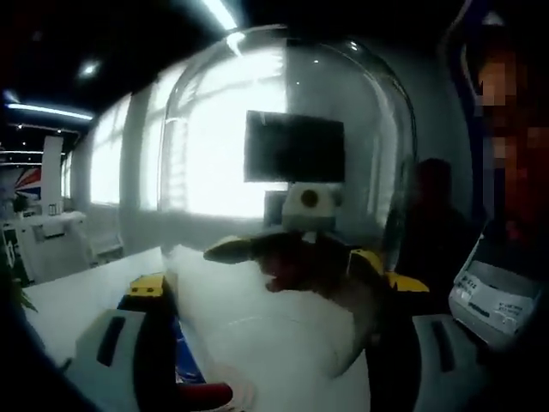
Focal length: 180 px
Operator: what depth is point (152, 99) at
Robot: It's 67.3 in away.
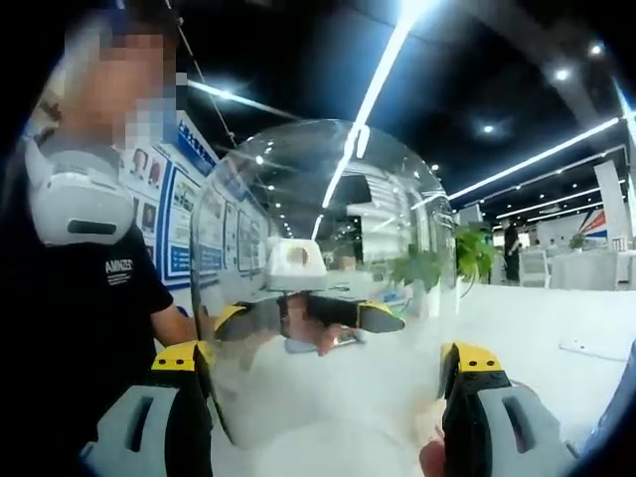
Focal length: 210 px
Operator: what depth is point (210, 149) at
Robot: It's 94.0 in away.
